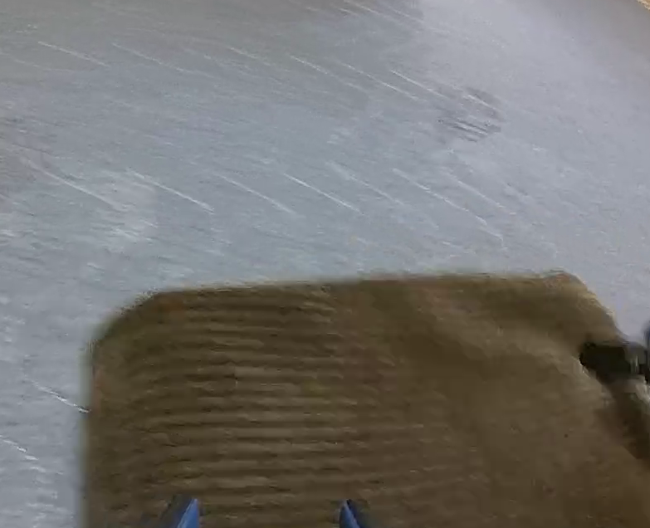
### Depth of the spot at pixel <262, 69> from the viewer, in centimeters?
50.6 cm from the camera.

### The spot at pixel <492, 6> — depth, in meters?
The depth is 0.853 m.

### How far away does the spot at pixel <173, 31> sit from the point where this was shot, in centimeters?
It's about 51.3 cm away.

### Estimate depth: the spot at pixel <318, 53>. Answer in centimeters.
About 55.6 cm from the camera.

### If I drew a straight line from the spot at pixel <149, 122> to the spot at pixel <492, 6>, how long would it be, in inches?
About 25.5 in, straight-line.

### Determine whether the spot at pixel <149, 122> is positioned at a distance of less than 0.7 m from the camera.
yep

